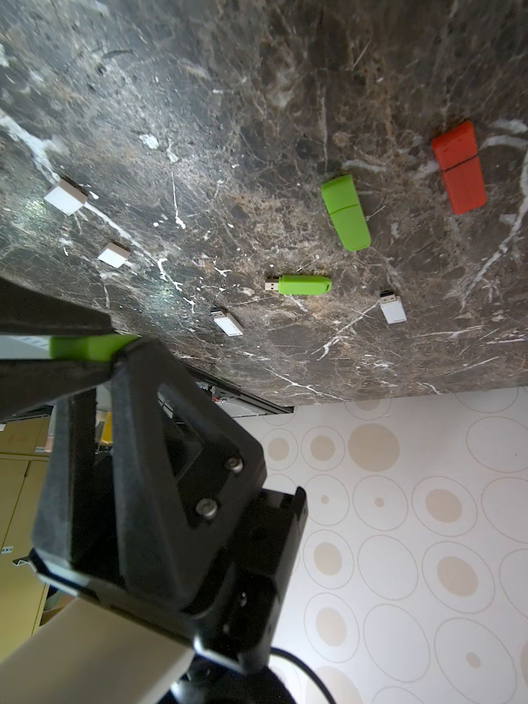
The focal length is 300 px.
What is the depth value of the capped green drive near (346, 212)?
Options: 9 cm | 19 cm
19 cm
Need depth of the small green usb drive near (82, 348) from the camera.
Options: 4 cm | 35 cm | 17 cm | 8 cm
8 cm
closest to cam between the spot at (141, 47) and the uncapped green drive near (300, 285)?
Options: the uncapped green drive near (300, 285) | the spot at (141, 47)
the spot at (141, 47)
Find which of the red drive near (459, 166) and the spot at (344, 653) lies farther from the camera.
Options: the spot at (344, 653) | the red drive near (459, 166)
the spot at (344, 653)
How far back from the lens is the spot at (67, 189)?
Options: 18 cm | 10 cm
18 cm
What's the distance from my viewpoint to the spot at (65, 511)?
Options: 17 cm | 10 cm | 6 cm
10 cm
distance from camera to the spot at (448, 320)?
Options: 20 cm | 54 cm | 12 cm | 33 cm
33 cm
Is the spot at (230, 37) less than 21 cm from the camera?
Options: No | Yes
Yes
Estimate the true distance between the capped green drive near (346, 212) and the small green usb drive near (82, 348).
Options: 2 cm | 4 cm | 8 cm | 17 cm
17 cm
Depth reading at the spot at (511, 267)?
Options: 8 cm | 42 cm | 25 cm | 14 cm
25 cm
